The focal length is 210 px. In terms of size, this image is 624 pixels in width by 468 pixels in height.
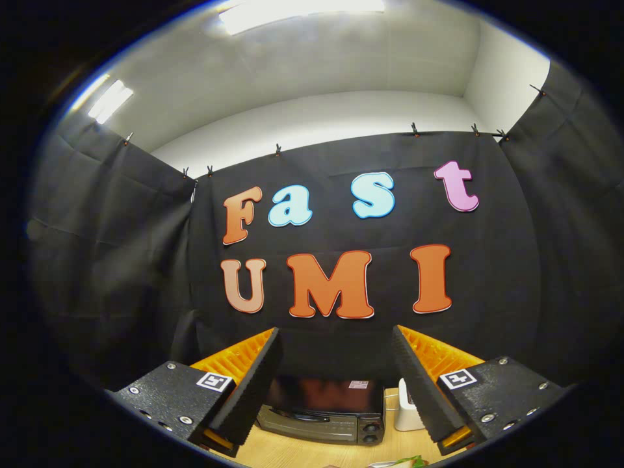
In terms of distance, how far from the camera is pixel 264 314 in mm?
856

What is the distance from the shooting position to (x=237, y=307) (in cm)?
91.9

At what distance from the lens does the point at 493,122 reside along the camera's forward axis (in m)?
1.229

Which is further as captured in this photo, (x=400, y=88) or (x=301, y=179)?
(x=400, y=88)

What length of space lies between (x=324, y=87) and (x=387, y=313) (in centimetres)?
259.0

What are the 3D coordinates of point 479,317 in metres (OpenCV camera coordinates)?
(0.611, 0.354, 0.548)

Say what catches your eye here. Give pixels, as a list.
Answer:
- light wood table [303,452]

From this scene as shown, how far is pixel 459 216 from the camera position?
69.9cm

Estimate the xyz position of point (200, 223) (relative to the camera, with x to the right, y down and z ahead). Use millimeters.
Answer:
(-680, -76, 1170)

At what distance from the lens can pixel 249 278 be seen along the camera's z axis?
94.0 centimetres

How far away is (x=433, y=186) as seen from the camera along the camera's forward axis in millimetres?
775

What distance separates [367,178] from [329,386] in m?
1.005

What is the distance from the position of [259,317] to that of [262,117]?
240.6cm

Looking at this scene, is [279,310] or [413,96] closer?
[279,310]

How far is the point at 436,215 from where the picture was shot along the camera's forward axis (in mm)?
734

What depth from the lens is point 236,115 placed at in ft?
7.687

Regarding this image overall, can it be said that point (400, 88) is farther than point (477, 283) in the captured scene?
Yes

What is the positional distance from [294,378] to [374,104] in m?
2.613
